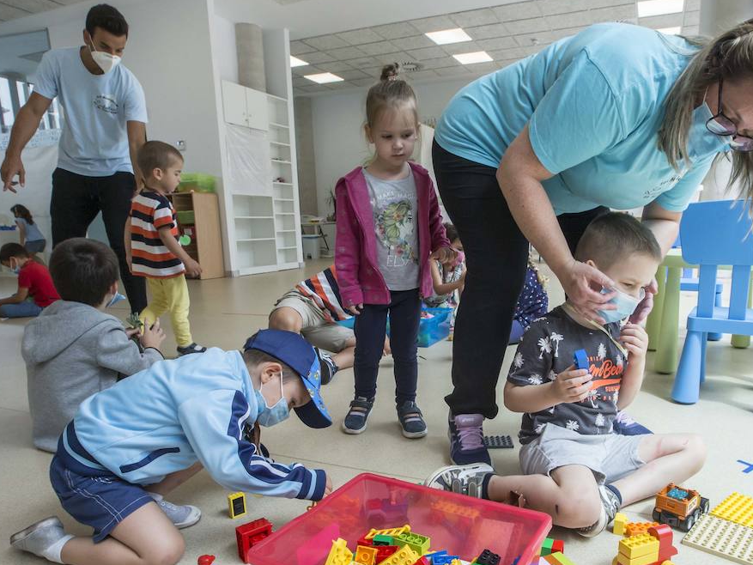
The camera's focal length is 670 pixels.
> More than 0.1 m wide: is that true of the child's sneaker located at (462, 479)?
No
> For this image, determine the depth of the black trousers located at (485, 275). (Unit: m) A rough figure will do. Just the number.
1.7
